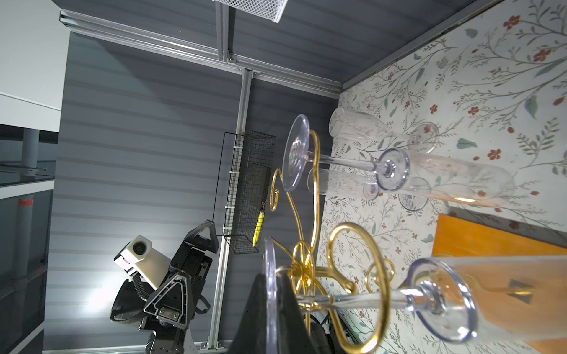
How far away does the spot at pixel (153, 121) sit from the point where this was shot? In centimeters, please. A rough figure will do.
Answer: 69 cm.
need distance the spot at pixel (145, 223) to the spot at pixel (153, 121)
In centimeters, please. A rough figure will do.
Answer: 34 cm.
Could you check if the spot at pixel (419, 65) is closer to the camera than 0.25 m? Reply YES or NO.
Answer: NO.
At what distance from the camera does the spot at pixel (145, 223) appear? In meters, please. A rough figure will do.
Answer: 0.71 m.
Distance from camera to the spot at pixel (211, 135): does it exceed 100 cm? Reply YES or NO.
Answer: NO.
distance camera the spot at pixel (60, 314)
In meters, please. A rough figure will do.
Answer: 0.66 m.
